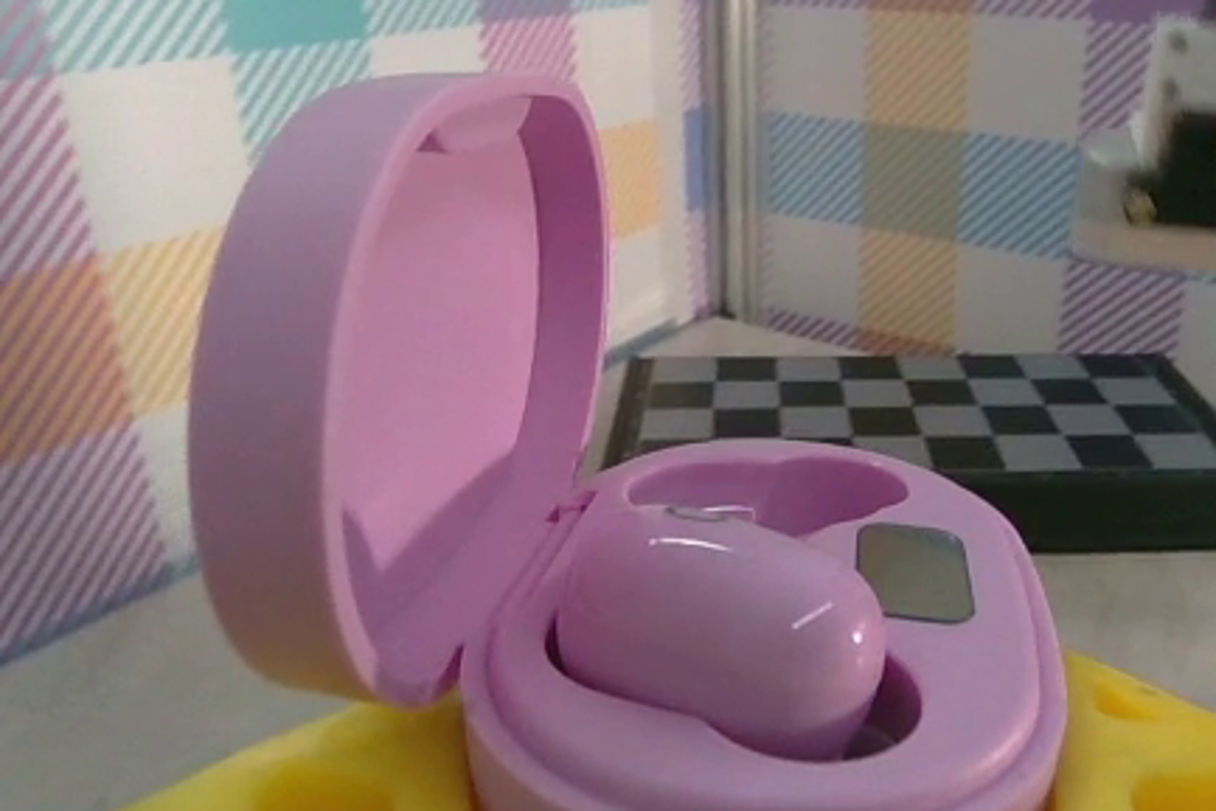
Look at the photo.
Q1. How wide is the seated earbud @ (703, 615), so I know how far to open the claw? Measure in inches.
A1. 0.5 in

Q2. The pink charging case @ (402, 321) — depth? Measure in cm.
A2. 7.8 cm

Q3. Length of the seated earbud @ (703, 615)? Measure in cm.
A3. 2.0 cm

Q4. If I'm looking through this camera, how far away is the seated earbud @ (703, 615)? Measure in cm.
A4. 6.6 cm

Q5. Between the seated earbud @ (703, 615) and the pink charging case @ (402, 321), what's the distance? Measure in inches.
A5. 1.2 in

